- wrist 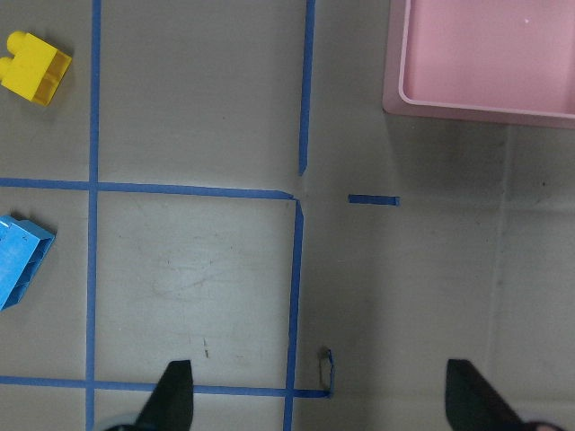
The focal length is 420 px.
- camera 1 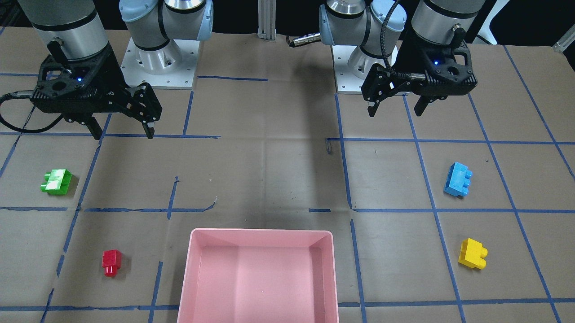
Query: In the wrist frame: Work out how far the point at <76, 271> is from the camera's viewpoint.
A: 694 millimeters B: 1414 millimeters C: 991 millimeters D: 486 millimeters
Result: D: 486 millimeters
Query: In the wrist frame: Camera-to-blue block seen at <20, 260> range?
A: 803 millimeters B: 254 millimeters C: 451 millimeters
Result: C: 451 millimeters
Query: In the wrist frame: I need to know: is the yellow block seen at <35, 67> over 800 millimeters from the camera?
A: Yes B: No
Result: B: No
